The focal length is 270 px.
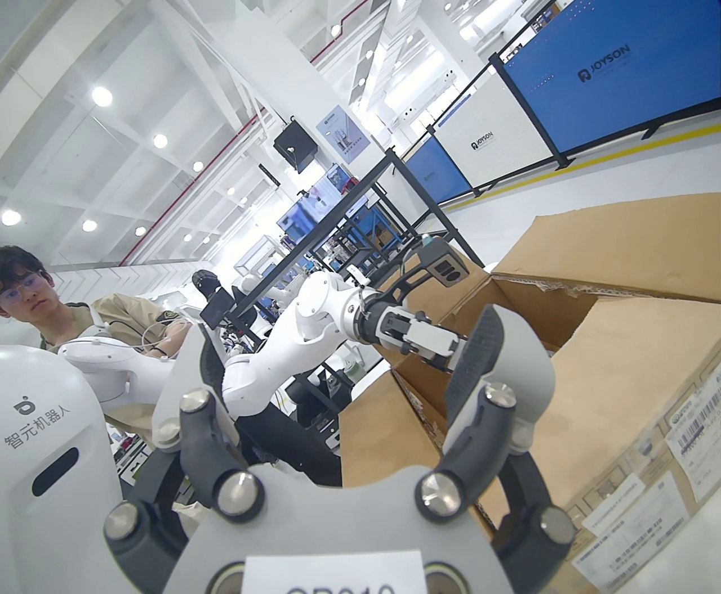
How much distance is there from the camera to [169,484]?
0.075 m

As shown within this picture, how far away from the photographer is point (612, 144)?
6.657 feet

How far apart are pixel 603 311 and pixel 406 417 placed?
9.74 inches

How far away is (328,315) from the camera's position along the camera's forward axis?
1.325ft

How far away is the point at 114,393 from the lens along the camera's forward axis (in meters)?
0.510

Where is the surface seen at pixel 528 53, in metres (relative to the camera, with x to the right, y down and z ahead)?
(1.343, -1.873, 1.860)

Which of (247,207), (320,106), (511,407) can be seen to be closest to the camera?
(511,407)

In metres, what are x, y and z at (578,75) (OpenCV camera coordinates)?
(1.630, -1.608, 1.729)

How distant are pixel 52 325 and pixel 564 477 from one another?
1.368 metres

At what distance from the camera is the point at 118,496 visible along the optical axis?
375mm

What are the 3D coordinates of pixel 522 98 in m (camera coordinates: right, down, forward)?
(1.428, -1.675, 2.113)

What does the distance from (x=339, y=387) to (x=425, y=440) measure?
1.090 meters

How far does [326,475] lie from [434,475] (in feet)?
4.424

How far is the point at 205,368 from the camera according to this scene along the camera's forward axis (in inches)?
3.74

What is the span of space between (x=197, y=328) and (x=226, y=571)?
0.250 feet

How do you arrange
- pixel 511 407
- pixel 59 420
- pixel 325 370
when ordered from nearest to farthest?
1. pixel 511 407
2. pixel 59 420
3. pixel 325 370

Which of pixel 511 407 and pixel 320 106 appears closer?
pixel 511 407

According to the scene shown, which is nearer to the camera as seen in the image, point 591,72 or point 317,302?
point 317,302

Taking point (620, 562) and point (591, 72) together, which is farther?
point (591, 72)

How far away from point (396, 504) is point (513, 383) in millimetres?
46

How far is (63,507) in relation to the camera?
0.924ft

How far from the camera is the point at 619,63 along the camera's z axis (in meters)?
1.480

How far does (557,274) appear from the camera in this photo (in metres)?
0.328
